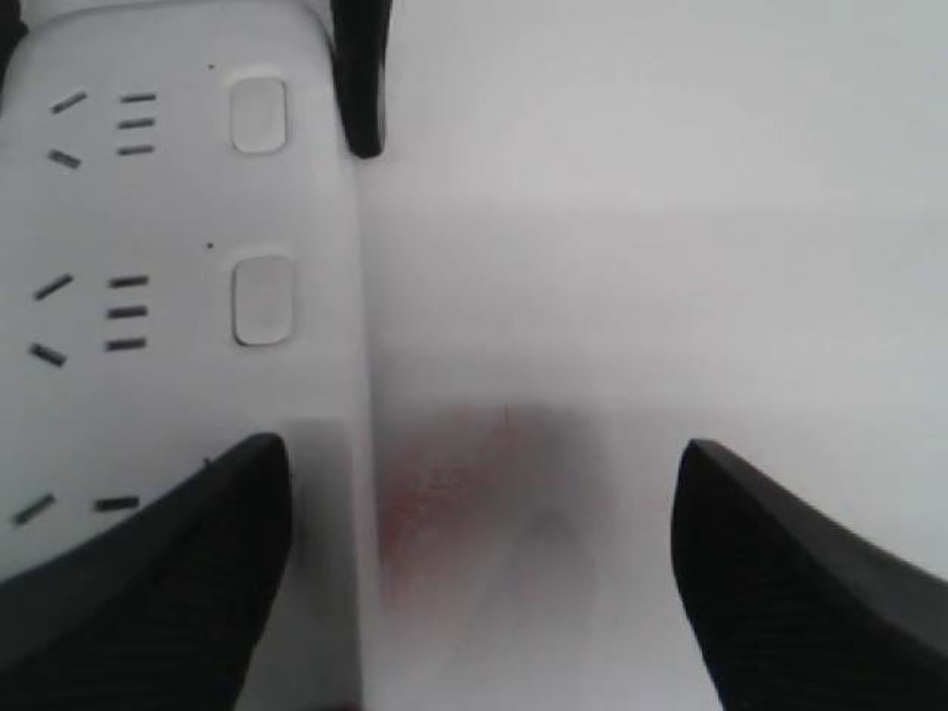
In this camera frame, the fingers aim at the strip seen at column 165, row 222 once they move up.
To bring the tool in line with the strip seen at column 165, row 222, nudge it left.
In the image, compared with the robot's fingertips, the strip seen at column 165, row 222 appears higher.
